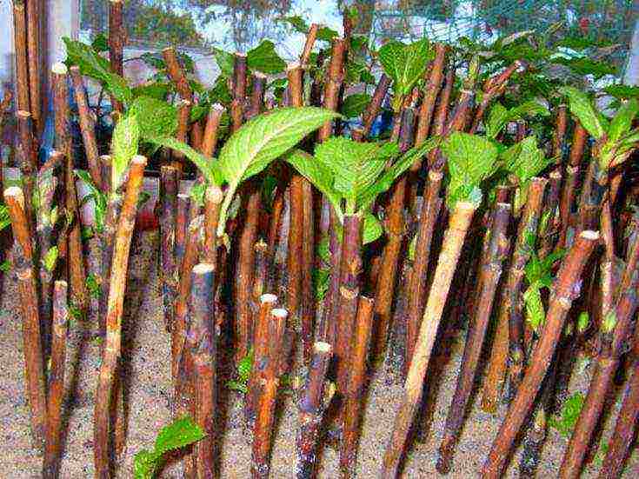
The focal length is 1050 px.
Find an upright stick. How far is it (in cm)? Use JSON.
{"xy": [28, 311], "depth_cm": 49.0}
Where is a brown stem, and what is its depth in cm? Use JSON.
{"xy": [476, 331], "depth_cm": 52.1}
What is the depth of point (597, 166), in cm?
50.1
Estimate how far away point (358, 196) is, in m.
0.475
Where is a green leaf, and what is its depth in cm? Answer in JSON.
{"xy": [264, 145], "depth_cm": 44.1}
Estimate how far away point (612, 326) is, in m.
0.472
